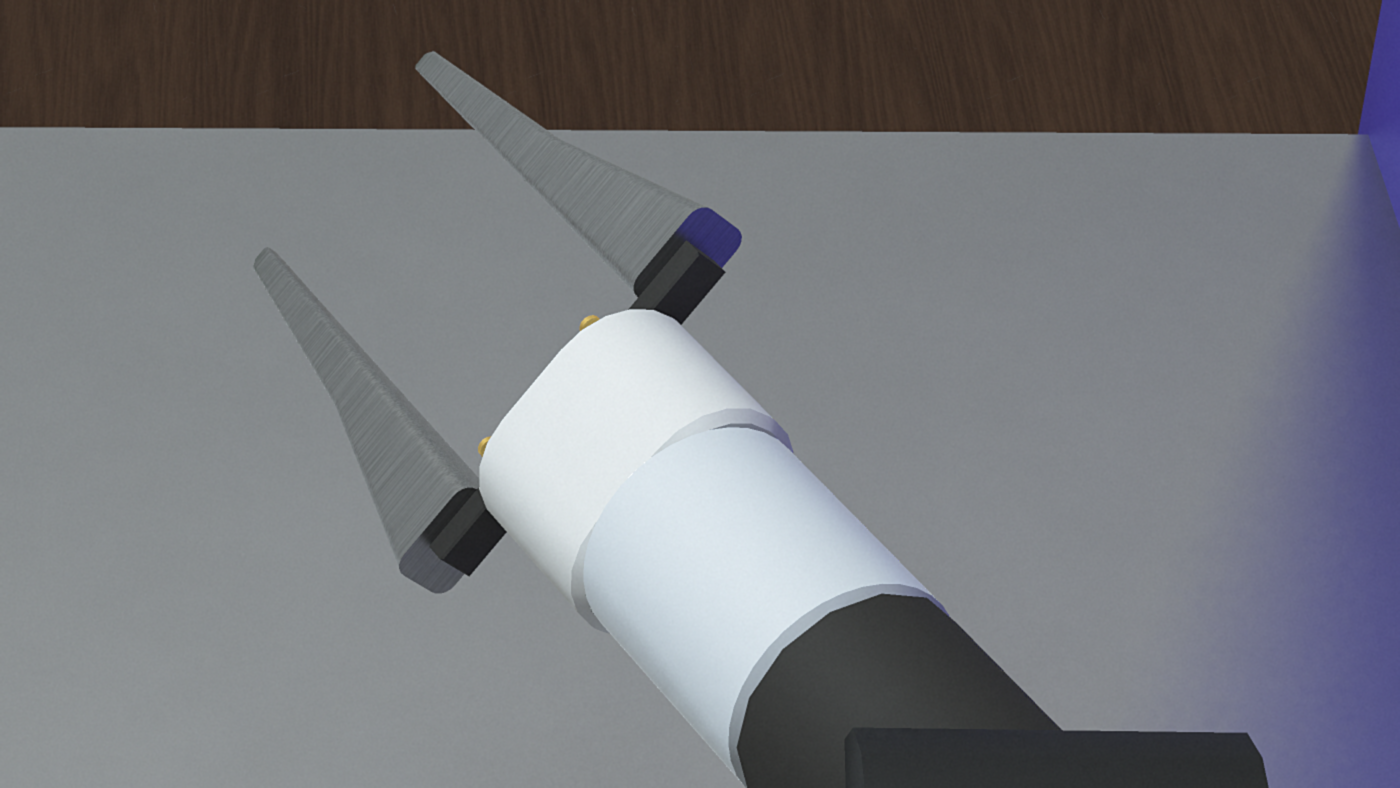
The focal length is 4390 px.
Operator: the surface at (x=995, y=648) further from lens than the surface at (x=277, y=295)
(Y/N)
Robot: Y
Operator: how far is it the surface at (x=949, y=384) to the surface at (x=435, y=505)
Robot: That's roughly 1.5 feet.
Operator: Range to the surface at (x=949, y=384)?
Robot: I'd say 4.6 feet.
